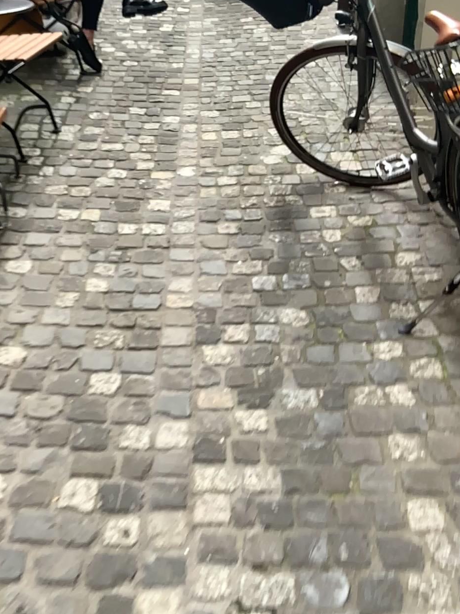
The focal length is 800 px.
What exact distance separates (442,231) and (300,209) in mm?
550

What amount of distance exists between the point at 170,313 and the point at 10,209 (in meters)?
0.97

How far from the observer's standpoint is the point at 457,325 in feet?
8.11

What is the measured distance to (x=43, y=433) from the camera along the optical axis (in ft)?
6.76

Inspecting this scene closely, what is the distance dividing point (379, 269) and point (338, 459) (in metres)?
0.94

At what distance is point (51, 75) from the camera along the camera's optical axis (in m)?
4.57

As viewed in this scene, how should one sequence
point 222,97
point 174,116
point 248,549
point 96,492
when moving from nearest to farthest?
point 248,549 → point 96,492 → point 174,116 → point 222,97

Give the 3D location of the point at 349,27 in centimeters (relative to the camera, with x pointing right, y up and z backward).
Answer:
(41, 95, -274)

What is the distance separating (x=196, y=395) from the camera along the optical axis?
2.22 meters

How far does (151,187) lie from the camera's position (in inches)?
133

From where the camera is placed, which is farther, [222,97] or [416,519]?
[222,97]

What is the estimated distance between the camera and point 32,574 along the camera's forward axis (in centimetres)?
168

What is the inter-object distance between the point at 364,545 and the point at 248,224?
1.57 m

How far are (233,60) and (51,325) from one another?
3.00 meters

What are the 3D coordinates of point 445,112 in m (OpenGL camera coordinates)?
(0.58, 0.52, -2.18)

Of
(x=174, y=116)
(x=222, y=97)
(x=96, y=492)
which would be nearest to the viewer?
(x=96, y=492)

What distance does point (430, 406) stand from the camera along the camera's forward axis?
2.17 meters

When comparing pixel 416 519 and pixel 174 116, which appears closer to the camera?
pixel 416 519

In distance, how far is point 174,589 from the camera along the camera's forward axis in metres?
1.68

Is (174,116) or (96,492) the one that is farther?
(174,116)

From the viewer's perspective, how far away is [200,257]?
287 centimetres

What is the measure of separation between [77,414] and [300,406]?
1.98ft

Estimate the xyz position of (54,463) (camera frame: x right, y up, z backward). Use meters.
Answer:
(-0.44, -0.39, -1.97)
